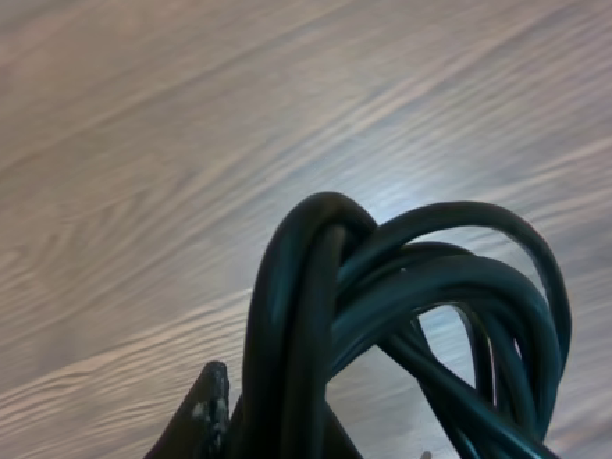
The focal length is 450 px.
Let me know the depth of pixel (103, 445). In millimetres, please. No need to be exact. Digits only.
352
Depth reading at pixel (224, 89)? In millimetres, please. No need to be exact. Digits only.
419
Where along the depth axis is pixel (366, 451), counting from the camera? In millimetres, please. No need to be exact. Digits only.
335
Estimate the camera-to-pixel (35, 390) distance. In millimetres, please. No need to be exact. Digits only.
368
